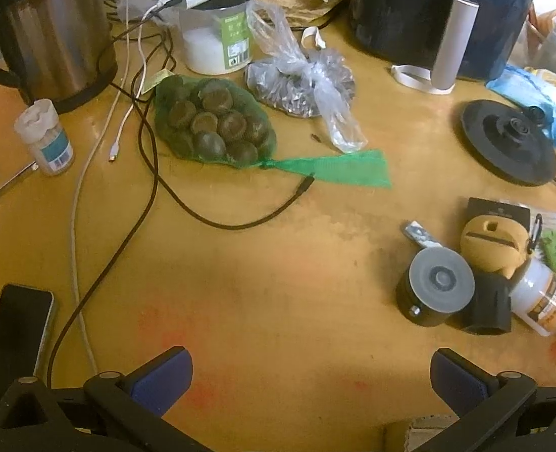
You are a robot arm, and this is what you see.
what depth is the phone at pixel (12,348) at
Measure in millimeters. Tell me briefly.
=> I'd estimate 253 mm.
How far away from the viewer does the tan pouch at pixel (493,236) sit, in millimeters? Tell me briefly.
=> Looks like 277 mm.
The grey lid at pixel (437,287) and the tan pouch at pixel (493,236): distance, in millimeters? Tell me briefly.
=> 74 mm
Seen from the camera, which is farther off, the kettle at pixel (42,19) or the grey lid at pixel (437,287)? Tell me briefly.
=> Probably the kettle.
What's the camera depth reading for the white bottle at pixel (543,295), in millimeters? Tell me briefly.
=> Estimated at 245 mm.
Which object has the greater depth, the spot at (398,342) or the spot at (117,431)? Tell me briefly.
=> The spot at (398,342) is farther.
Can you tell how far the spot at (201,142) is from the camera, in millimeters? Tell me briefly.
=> Around 342 mm.
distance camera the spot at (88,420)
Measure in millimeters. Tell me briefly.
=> The spot at (88,420) sits about 80 mm away.
